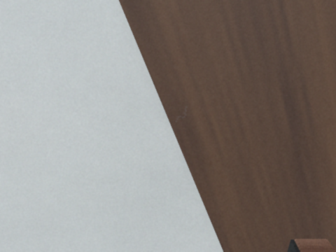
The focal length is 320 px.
the spot at column 148, row 174 z-depth = 110 mm
the spot at column 68, row 250 observed depth = 125 mm
measured distance the spot at column 269, row 11 to the spot at column 88, row 26 = 49 mm
the spot at column 265, row 79 observed depth = 95 mm
depth reading for the spot at column 267, row 53 = 91 mm
the spot at column 246, row 63 z-depth = 92 mm
depth reading for the spot at column 88, row 26 = 88 mm
sensor-to-spot at column 269, row 11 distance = 86 mm
